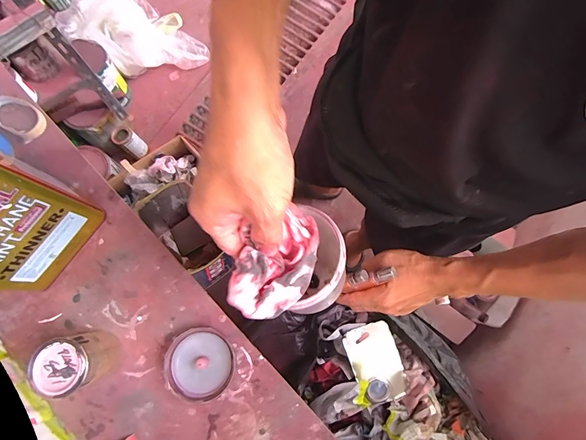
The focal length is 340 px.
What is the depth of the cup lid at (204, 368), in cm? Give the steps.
Edge pixels: (199, 327), (199, 400)
Physical span ≈ 11.4 cm
Span in the image = 400 − 327 = 73 px
Distance from the camera = focal length × physical span / span in the image = 340 × 11.4 / 73 = 53.1 cm
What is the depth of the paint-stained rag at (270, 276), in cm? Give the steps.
Edge pixels: (231, 306), (315, 221)
Physical span ≈ 9.9 cm
Span in the image = √((315 − 231)² + (306 − 221)²) = 120 px
Distance from the camera = focal length × physical span / span in the image = 340 × 9.9 / 120 = 28.1 cm
